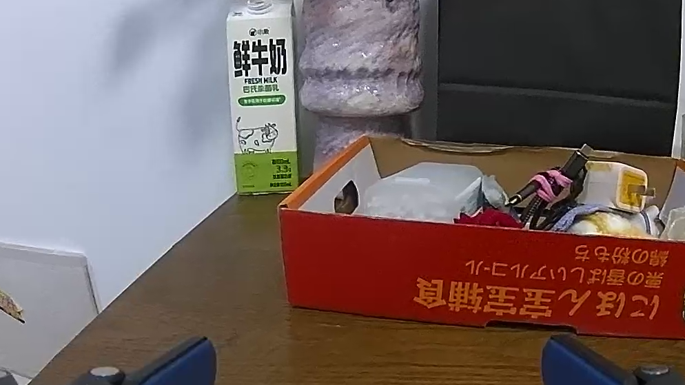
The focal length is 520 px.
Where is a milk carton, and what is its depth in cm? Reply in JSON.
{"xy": [262, 97], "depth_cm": 54.1}
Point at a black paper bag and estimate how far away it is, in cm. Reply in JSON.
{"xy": [558, 21], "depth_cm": 47.2}
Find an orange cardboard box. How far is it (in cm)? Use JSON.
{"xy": [524, 283], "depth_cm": 29.6}
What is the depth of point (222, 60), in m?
0.637
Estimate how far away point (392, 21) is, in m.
0.485
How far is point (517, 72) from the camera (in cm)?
49.2
